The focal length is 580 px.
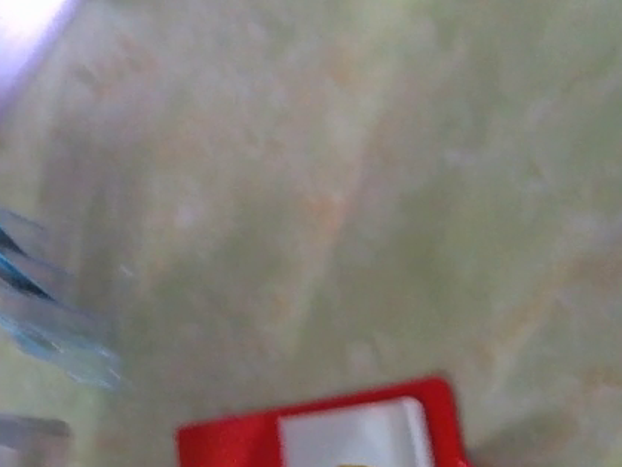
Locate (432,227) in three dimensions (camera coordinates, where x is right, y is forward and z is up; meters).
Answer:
(0.047, 0.230, 0.002)

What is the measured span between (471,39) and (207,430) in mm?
222

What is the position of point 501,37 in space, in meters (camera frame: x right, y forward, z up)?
(0.071, 0.227, 0.073)

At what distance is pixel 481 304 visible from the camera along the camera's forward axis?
20.8cm

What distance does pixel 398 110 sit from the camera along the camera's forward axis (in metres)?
0.254

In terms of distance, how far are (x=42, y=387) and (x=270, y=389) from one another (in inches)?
10.84

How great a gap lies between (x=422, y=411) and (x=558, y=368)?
51 millimetres

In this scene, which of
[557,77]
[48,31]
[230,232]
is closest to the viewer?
[557,77]

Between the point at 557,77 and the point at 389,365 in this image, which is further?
the point at 389,365

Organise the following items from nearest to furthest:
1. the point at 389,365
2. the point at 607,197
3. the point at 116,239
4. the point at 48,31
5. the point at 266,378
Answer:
the point at 607,197
the point at 389,365
the point at 266,378
the point at 116,239
the point at 48,31

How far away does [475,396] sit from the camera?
7.92 inches

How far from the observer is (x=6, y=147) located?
0.649 m

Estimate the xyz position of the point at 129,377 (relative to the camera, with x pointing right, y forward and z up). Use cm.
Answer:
(-11.7, 36.0, -9.3)

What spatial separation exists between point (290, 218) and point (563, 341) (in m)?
0.141

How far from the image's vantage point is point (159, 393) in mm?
334

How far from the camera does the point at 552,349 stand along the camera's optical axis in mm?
188

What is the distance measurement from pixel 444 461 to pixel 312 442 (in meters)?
0.065

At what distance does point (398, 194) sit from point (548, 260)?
0.225 ft

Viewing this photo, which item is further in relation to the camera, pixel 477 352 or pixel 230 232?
pixel 230 232

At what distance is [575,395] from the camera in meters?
0.180

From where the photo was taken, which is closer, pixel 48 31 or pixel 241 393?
pixel 241 393

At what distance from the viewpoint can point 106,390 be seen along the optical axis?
0.378m

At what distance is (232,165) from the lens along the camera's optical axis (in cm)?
33.0
